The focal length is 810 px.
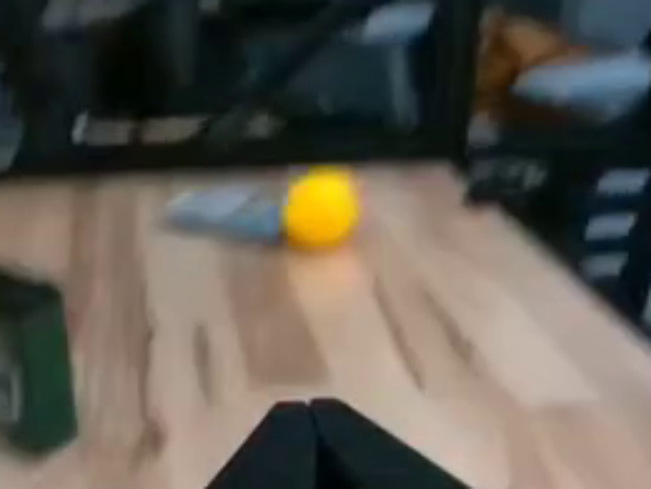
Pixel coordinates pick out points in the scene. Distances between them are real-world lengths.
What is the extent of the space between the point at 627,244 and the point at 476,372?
0.453 meters

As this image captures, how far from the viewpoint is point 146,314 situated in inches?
19.82

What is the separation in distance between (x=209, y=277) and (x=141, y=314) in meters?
0.069

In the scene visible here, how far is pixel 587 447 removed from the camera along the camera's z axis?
40.5 cm

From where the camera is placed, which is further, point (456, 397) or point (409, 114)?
point (409, 114)

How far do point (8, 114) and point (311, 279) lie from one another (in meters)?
0.340

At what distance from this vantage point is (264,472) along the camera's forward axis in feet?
0.263

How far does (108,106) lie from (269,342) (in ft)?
1.204

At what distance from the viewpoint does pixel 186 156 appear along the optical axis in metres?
0.754

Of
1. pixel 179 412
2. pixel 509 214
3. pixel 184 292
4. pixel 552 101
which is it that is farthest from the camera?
pixel 552 101

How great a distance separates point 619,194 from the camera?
2.742 ft

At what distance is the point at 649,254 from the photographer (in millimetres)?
864

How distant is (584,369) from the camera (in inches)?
18.58

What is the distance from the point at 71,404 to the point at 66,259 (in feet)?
0.725

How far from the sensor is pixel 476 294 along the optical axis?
553 mm

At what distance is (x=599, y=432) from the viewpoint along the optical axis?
0.417 meters

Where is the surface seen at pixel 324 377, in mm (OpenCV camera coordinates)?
(-2, 73, 448)

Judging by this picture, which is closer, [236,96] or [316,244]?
[316,244]

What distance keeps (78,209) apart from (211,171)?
14.4 centimetres

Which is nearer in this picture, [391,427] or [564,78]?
[391,427]

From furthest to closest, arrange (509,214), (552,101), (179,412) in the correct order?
(552,101) > (509,214) > (179,412)

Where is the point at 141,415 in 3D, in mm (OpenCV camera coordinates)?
(-95, 87, 404)

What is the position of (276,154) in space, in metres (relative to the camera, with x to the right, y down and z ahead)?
(-0.048, -0.083, 0.768)
